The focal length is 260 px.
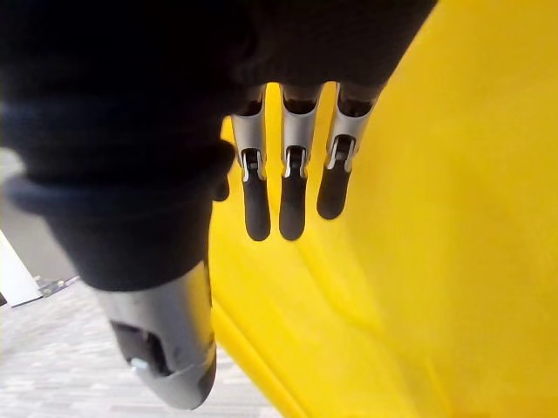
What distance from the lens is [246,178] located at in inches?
4.22

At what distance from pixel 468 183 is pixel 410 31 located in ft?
0.344

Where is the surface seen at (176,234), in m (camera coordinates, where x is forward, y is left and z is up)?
(0.061, 0.022, -0.004)

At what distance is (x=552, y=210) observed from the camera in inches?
4.72

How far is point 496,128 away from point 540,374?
0.448 feet

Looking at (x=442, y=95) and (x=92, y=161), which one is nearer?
(x=92, y=161)

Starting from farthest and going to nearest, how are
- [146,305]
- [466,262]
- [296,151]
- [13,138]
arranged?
[466,262] > [296,151] > [146,305] > [13,138]

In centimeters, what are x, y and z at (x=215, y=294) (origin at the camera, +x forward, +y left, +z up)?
(17.9, 3.9, -5.2)

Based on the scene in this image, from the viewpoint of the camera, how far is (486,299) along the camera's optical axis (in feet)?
0.474

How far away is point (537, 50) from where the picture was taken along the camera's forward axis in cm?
10.8

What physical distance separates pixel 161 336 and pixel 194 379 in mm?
24

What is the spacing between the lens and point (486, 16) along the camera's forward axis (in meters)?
0.109

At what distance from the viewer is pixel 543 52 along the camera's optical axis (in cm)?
10.7

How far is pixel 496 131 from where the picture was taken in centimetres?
12.2

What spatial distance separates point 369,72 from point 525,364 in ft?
0.605

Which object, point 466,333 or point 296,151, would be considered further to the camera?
point 466,333

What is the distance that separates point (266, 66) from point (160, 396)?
102 mm

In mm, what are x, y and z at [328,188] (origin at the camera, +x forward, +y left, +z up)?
(117, -25, 13)

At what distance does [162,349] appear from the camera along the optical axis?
0.242 ft

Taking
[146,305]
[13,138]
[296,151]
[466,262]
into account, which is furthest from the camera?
[466,262]

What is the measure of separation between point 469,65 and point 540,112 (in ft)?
0.125

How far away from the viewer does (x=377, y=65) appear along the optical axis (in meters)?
0.060

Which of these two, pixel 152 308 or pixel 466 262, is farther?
pixel 466 262
